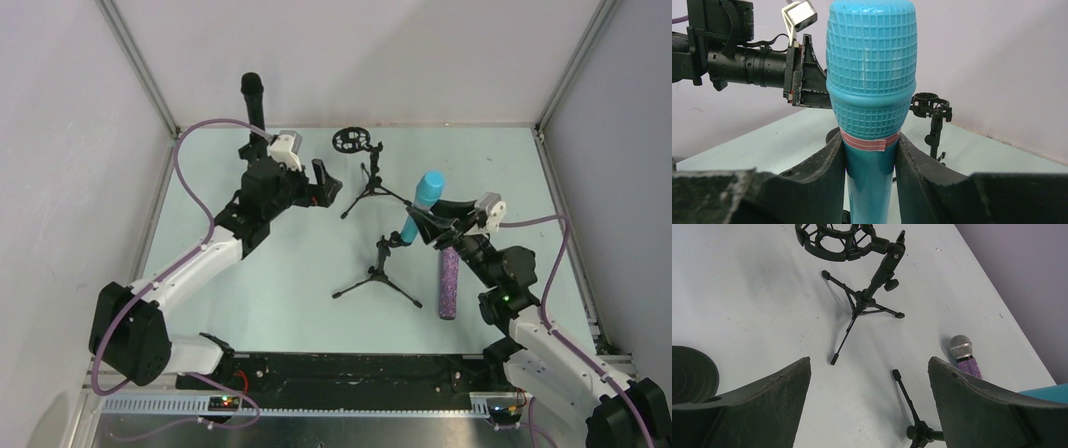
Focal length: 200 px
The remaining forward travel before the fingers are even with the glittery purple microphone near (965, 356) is 16.9 centimeters.
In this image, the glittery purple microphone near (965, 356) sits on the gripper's right.
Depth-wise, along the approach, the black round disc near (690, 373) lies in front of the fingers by 5.7 centimeters.
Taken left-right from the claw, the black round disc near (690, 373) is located 24.9 centimeters to the left.
